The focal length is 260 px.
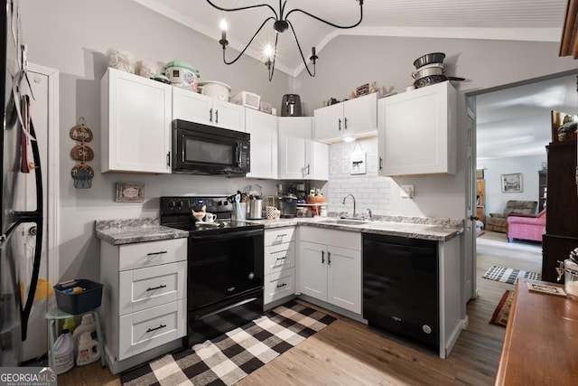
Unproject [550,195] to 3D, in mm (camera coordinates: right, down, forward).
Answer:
(2528, 26, 2555)

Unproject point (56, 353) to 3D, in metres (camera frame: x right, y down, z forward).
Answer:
(-1.59, 1.10, 1.81)

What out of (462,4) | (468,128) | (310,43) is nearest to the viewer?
(462,4)

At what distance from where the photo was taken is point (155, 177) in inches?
100

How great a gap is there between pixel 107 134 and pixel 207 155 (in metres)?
0.78

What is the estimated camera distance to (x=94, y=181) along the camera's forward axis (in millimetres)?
2225

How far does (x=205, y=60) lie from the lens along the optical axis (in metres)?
2.98

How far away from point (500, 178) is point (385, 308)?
990cm

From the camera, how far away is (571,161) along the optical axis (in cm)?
242

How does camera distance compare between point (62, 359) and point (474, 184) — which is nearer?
point (62, 359)

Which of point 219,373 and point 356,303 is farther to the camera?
point 356,303

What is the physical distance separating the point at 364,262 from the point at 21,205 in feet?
7.54

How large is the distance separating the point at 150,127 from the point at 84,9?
1.10 metres

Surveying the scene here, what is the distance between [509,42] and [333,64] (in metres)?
1.84

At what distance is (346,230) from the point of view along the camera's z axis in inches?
99.0

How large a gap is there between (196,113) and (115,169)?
86 centimetres

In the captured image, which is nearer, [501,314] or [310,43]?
[501,314]

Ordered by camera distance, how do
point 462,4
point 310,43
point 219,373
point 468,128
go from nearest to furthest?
point 219,373 → point 462,4 → point 468,128 → point 310,43

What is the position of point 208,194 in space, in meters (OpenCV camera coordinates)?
(-0.89, 0.02, 2.91)

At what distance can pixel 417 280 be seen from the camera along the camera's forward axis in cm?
209

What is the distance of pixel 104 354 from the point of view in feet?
6.19

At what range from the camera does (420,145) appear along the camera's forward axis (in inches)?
95.3

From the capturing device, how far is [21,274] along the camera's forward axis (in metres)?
1.13
